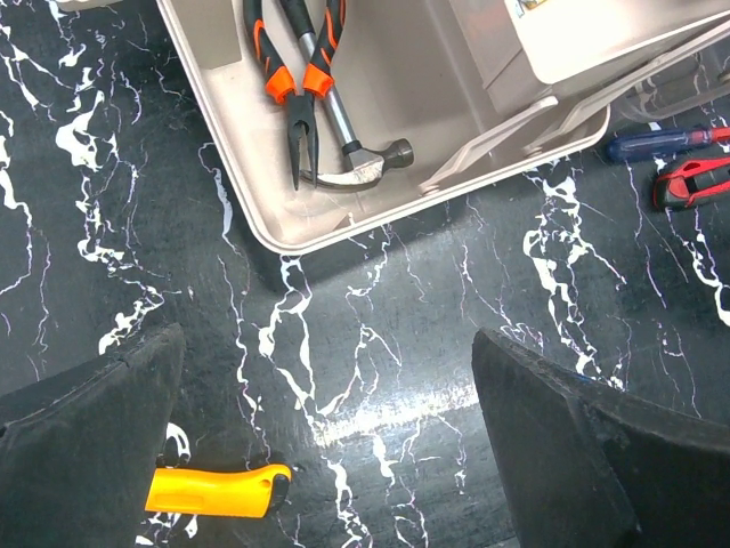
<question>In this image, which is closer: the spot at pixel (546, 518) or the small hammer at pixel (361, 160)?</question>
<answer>spot at pixel (546, 518)</answer>
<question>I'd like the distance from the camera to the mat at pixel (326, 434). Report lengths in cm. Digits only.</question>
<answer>34.7</answer>
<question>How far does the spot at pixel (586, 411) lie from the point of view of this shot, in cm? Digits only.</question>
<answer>8.8</answer>
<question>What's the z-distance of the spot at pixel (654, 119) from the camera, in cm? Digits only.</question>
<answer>29.7</answer>
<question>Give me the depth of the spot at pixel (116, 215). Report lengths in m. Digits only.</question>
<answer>0.334</answer>
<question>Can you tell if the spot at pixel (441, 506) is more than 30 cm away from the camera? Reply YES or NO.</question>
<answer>YES</answer>
